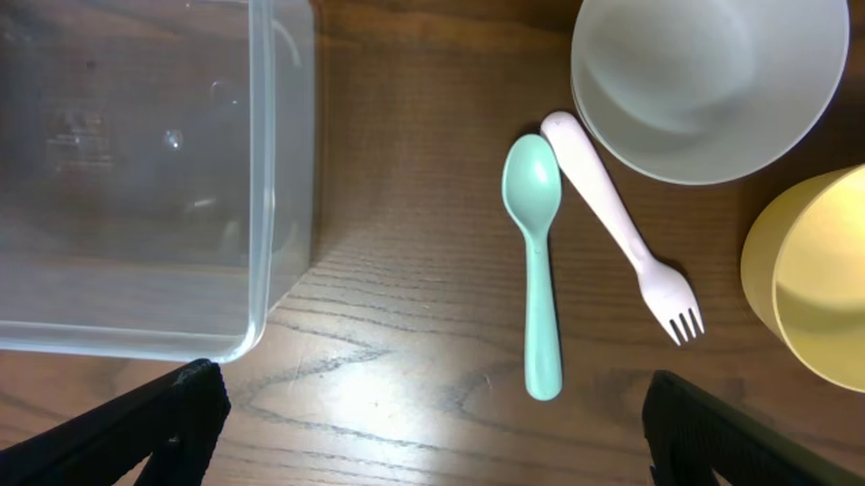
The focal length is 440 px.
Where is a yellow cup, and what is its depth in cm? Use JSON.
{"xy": [803, 251], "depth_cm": 24.9}
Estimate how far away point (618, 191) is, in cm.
25.3
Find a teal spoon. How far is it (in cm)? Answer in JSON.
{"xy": [530, 180], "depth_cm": 25.0}
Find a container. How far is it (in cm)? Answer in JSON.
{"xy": [157, 88], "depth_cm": 25.9}
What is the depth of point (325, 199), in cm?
26.5
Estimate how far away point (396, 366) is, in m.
0.280
